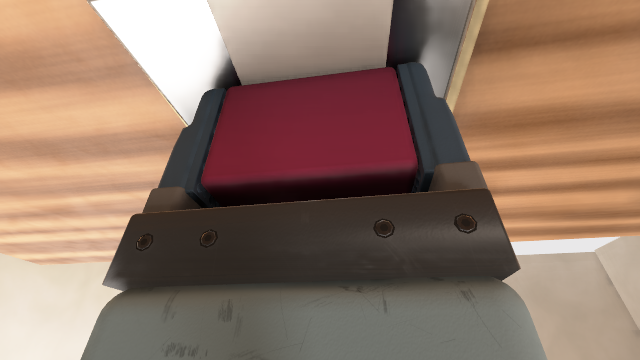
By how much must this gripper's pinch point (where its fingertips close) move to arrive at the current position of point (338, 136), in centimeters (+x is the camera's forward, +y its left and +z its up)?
(-3.7, -0.8, -1.8)

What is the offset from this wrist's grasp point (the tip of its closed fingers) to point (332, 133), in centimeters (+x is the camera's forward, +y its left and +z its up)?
(-3.6, -0.6, -1.7)

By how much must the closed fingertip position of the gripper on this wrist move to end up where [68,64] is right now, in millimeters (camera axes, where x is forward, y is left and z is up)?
(10, 124, 26)

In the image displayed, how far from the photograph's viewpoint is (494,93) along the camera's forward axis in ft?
0.50

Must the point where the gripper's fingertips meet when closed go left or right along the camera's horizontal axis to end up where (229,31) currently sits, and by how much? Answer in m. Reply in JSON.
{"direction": "left", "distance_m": 0.029}

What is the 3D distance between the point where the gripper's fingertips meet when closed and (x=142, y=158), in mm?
148

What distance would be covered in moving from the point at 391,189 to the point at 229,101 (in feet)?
0.23

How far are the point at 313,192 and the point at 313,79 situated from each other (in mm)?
47

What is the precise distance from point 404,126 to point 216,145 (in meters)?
0.06

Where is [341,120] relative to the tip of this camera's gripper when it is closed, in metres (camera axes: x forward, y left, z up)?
(-0.033, -0.010, -0.012)

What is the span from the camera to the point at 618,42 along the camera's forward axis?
0.13 metres

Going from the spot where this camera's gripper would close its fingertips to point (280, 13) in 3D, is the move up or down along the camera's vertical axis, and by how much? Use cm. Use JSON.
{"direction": "up", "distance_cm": 2.3}

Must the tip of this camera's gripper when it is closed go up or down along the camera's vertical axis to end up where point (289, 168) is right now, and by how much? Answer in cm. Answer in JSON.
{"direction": "down", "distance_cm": 2.8}

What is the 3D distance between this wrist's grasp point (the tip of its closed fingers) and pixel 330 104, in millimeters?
29

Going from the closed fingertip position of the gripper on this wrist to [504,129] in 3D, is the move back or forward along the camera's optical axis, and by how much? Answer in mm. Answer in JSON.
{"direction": "forward", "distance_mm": 47}

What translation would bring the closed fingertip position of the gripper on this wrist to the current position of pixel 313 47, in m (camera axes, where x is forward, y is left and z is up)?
(-0.026, 0.000, 0.017)

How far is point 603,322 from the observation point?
92.02 inches

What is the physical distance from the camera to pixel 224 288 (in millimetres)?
63

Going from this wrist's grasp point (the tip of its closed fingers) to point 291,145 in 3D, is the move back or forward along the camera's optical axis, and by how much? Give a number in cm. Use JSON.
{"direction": "back", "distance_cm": 3.6}

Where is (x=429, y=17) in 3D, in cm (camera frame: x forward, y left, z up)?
(9.5, -3.8, 5.6)
